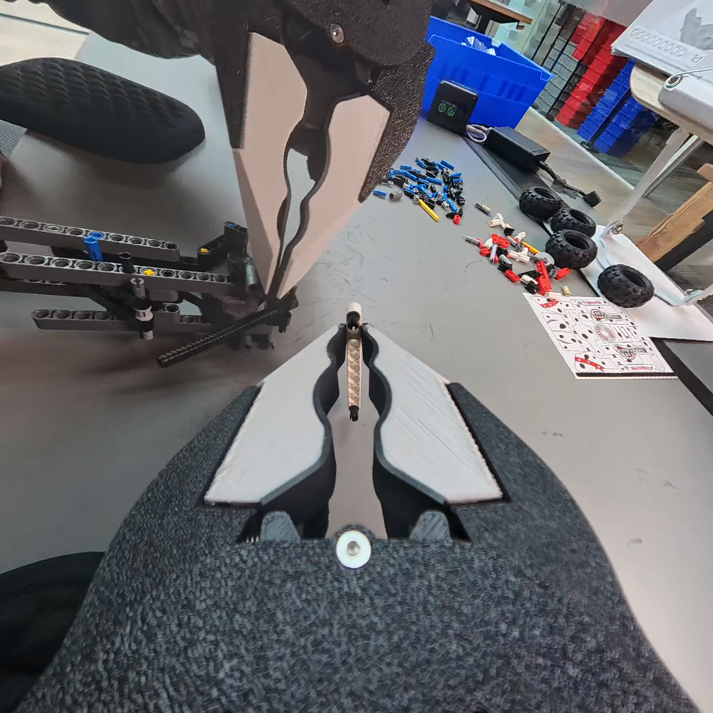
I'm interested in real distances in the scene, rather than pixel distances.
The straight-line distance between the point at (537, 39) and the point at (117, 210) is 639.6 centimeters.
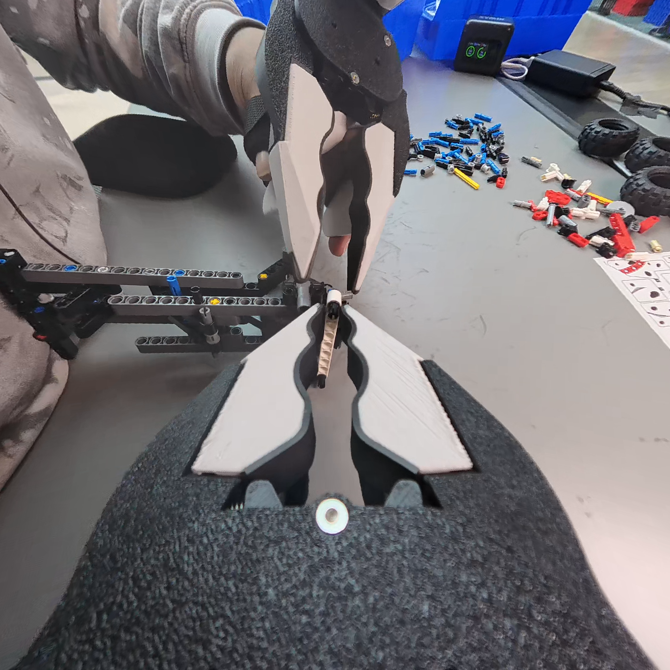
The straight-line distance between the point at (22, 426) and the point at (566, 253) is 43.0 centimeters.
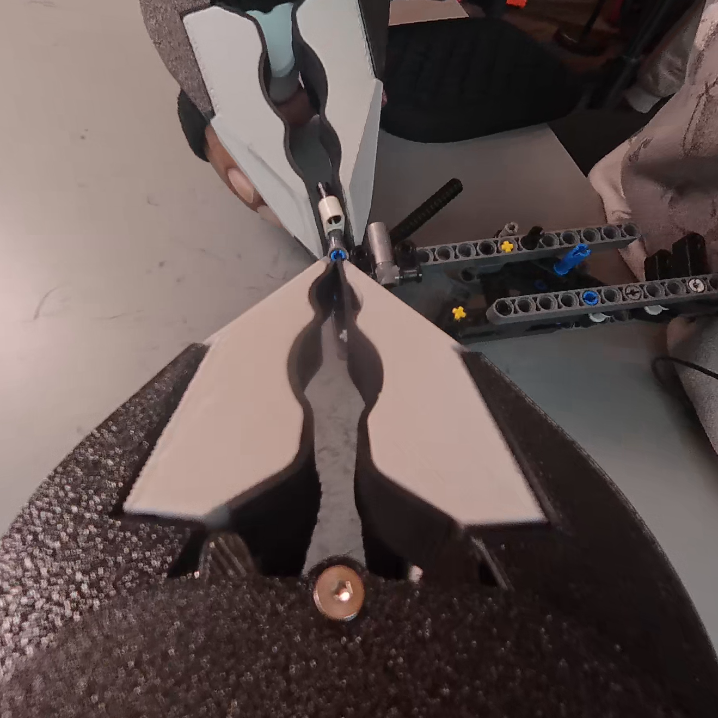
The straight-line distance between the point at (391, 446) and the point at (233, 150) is 12.7 centimeters.
